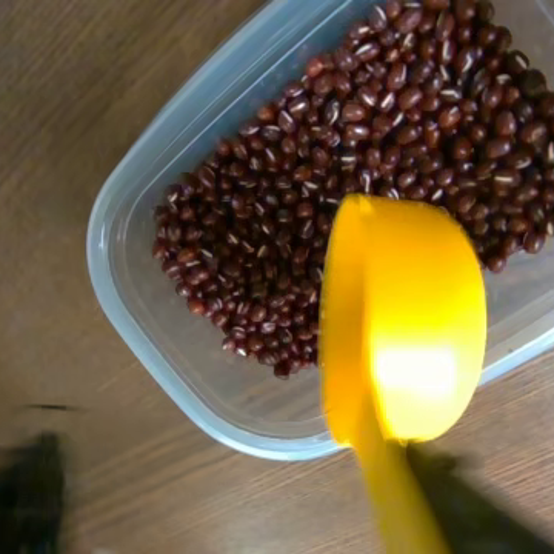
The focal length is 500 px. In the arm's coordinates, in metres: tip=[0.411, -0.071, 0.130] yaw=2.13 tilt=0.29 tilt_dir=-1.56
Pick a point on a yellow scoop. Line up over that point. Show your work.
Yellow scoop: pixel (403, 322)
Going straight down, the gripper lands at: (302, 297)
Error right in the picture ≈ 0.029 m
Error up in the picture ≈ 0.028 m, ignoring height (the point only appears below the landing spot because of the viewpoint)
Picture right, in the arm's axes = (cos(yaw), sin(yaw)) = (cos(2.13), sin(2.13)) = (-0.531, 0.848)
Picture up, in the arm's axes = (-sin(yaw), cos(yaw)) = (-0.848, -0.531)
Move = error right × picture right + error up × picture up = 0.029 × (-0.531, 0.848) + 0.028 × (-0.848, -0.531) = (-0.039, 0.010) m
Goal = tip + move = (0.411, -0.071) + (-0.039, 0.010) = (0.372, -0.061) m
Length of the move = √((-0.039)² + 0.010²) = 0.040 m
Lined up already (within 0.02 m)? 0.040 ≥ 0.02, so no
